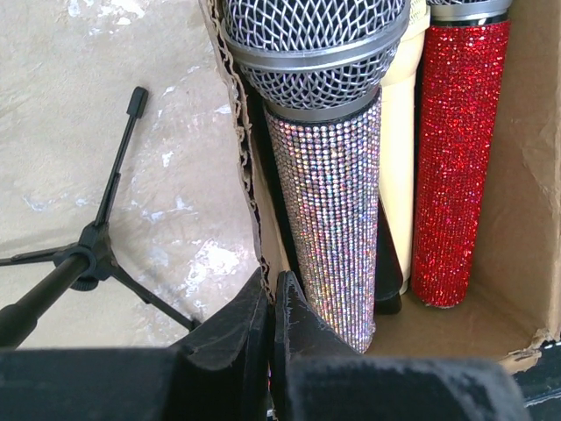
measured depth of pixel (527, 351) = 8.6 in
depth of pixel (86, 50) = 10.6 in
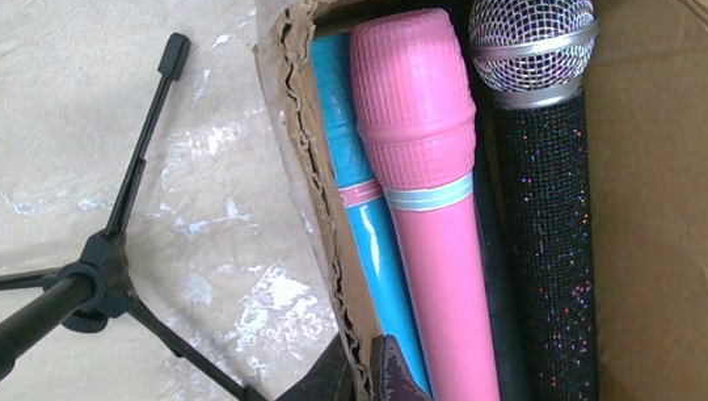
measured depth of pixel (78, 46) = 11.7 in
depth of pixel (113, 341) = 12.9 in
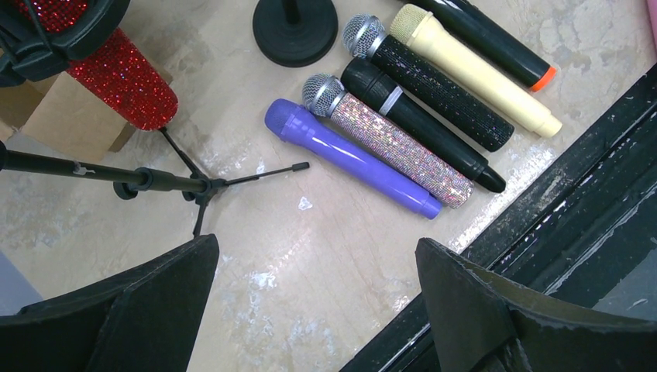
measured depth of pixel (267, 327) = 16.6 in
depth of pixel (612, 121) = 16.1 in
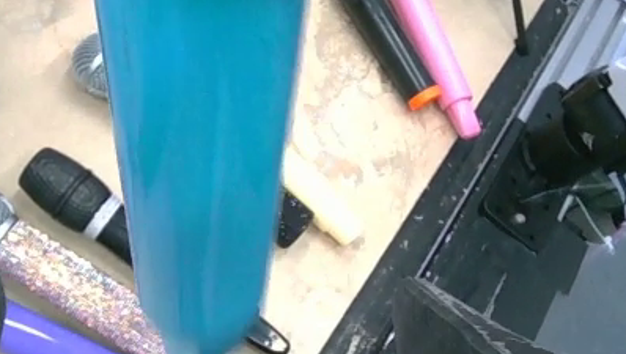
measured depth of pixel (335, 76) = 25.9 in
depth of pixel (90, 213) = 18.5 in
